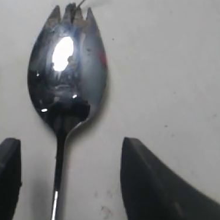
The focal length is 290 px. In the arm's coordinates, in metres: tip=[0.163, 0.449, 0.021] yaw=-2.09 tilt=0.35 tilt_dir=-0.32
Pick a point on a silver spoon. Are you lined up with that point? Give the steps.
Silver spoon: at (65, 78)
Where the gripper would land: (75, 141)
Gap right in the image: about -0.005 m
Gap up in the image: about 0.033 m
Image right, in the arm's axes = (cos(yaw), sin(yaw)) = (cos(-2.09), sin(-2.09)) = (-0.496, -0.868)
Image up, in the arm's axes = (-sin(yaw), cos(yaw)) = (0.868, -0.496)
Move = gap right * image right + gap up * image up = -0.005 * (-0.496, -0.868) + 0.033 * (0.868, -0.496) = (0.031, -0.012) m
New position = tip + move = (0.163, 0.449) + (0.031, -0.012) = (0.194, 0.437) m
Length of the move = sqrt(0.031^2 + (-0.012)^2) = 0.033 m
Lined up (within 0.02 m)? 0.033 >= 0.02, so no
